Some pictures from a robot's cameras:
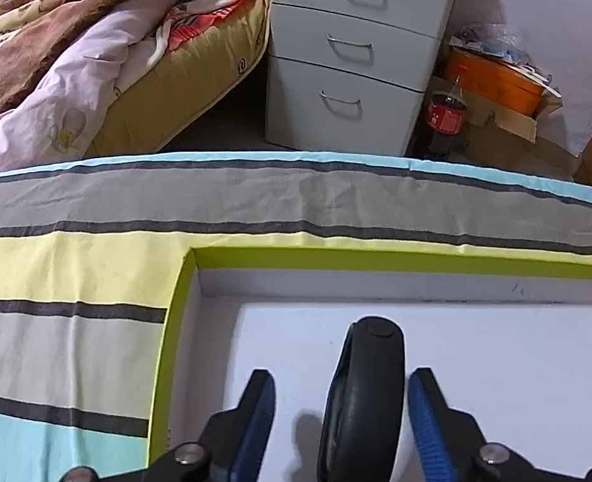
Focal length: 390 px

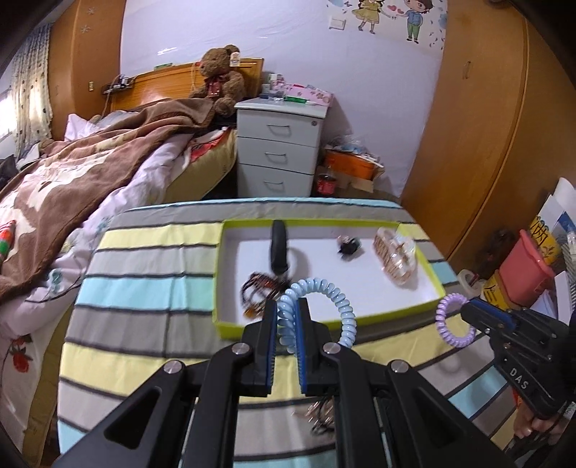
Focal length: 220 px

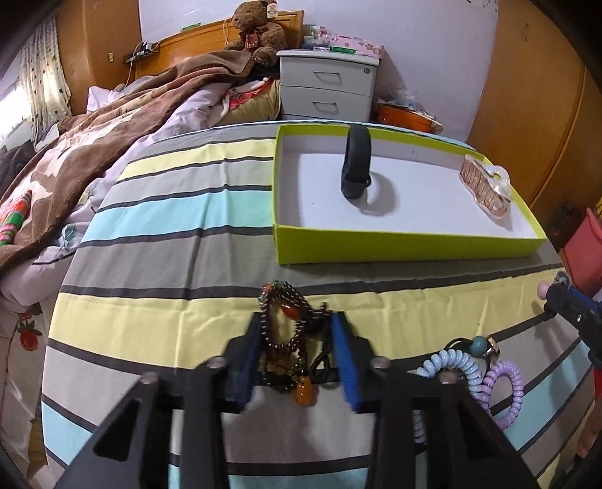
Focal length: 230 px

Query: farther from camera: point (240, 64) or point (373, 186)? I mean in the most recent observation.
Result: point (240, 64)
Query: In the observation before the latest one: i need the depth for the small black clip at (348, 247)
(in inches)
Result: 11.7
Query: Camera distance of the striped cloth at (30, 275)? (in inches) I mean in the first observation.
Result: 6.9
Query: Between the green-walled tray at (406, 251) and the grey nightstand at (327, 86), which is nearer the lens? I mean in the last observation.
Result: green-walled tray
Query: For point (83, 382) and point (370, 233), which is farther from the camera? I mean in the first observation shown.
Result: point (370, 233)
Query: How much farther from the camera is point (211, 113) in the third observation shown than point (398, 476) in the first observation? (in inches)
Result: 18.7
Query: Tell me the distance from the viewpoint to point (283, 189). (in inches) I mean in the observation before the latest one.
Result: 43.0
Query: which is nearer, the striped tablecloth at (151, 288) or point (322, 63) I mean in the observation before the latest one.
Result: striped tablecloth at (151, 288)
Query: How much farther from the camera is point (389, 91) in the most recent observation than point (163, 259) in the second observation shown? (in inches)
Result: 27.8
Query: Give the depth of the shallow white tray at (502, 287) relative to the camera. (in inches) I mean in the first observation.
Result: 6.7
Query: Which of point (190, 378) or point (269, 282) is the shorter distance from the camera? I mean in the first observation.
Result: point (190, 378)
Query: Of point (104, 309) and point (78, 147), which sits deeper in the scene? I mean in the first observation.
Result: point (78, 147)
